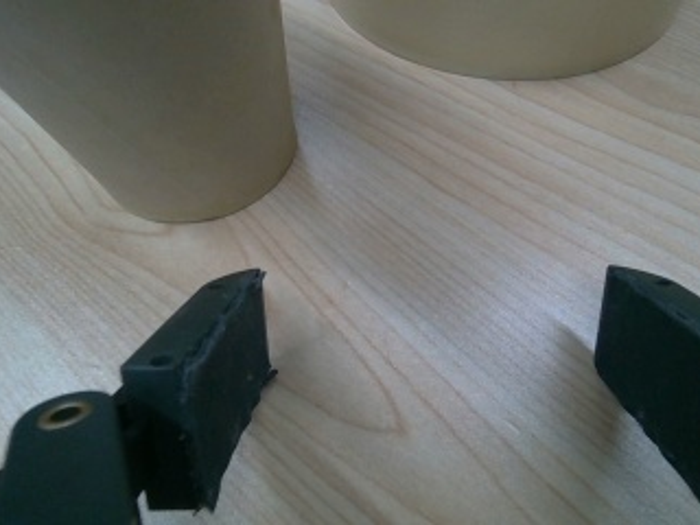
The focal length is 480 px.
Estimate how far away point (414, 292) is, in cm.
11.2
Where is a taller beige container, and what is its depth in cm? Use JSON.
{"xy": [495, 38], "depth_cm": 13.6}
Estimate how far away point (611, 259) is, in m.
0.116
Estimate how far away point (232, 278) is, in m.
0.088
